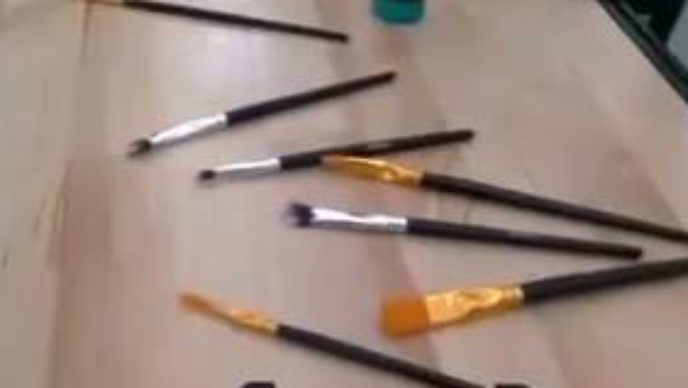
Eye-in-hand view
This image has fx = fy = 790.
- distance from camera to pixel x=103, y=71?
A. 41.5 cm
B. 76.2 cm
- A
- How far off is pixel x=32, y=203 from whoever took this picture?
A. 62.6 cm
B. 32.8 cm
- B
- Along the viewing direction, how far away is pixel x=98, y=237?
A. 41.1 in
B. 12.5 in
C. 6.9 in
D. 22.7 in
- B
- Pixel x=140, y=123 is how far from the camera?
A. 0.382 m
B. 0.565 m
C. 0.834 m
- A
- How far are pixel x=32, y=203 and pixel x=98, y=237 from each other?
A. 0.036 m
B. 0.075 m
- A
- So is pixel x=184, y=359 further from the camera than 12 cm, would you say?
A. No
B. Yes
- B
